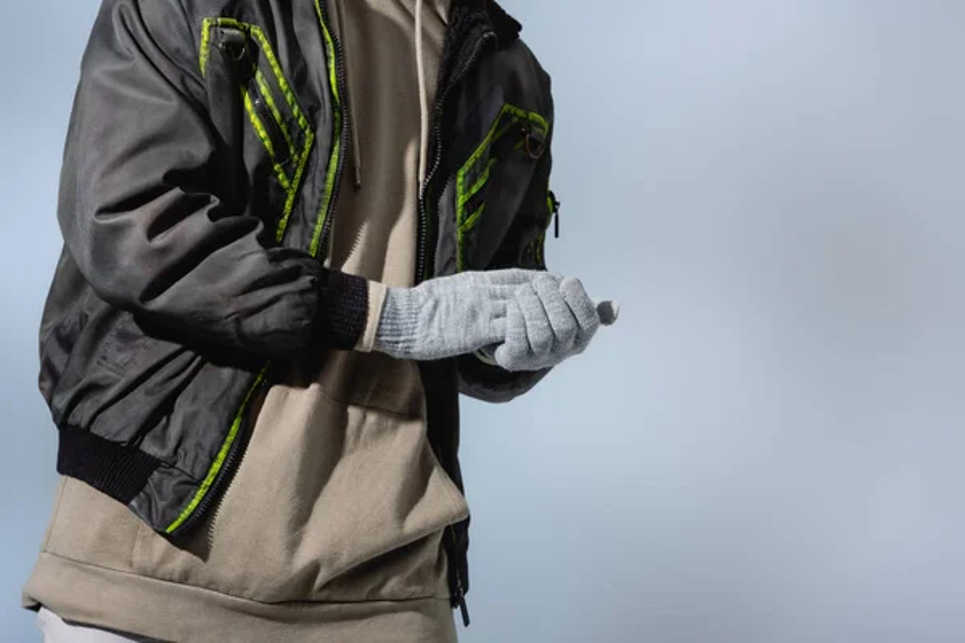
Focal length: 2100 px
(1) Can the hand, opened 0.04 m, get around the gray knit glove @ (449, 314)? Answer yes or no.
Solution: no
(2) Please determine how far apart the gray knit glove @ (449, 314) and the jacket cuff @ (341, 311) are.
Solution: around 0.12 m
